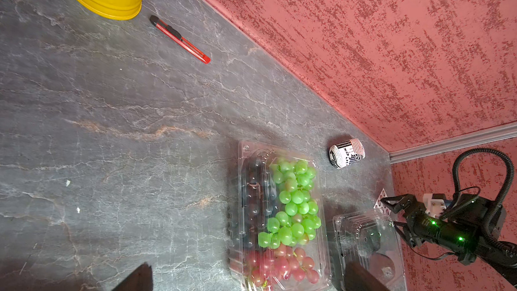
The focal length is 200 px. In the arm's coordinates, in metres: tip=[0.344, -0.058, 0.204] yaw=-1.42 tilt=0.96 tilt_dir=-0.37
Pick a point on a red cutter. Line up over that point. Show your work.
Red cutter: at (168, 30)
Spot straight below the gripper: (158, 247)
Error right in the image: about -0.029 m, ignoring height (the point only appears right of the landing spot because of the viewpoint)
Error up in the image: about 0.302 m
Image right, in the arm's axes = (cos(yaw), sin(yaw)) = (cos(-1.42), sin(-1.42)) = (0.150, -0.989)
Image up, in the arm's axes = (-sin(yaw), cos(yaw)) = (0.989, 0.150)
Move = error right * image right + error up * image up = -0.029 * (0.150, -0.989) + 0.302 * (0.989, 0.150) = (0.294, 0.074) m
Goal = tip + move = (0.344, -0.058) + (0.294, 0.074) = (0.638, 0.016) m
Length of the move = sqrt(0.294^2 + 0.074^2) = 0.303 m
Lined up before the move (within 0.02 m)? 0.303 >= 0.02, so no
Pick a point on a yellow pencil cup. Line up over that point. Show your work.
Yellow pencil cup: at (118, 4)
Spot straight below the gripper: (158, 247)
Error right in the image: about -0.094 m
Error up in the image: about 0.284 m
Image right, in the arm's axes = (cos(yaw), sin(yaw)) = (cos(-1.42), sin(-1.42)) = (0.150, -0.989)
Image up, in the arm's axes = (-sin(yaw), cos(yaw)) = (0.989, 0.150)
Move = error right * image right + error up * image up = -0.094 * (0.150, -0.989) + 0.284 * (0.989, 0.150) = (0.267, 0.136) m
Goal = tip + move = (0.344, -0.058) + (0.267, 0.136) = (0.611, 0.078) m
Length of the move = sqrt(0.267^2 + 0.136^2) = 0.300 m
Lined up before the move (within 0.02 m)? 0.300 >= 0.02, so no
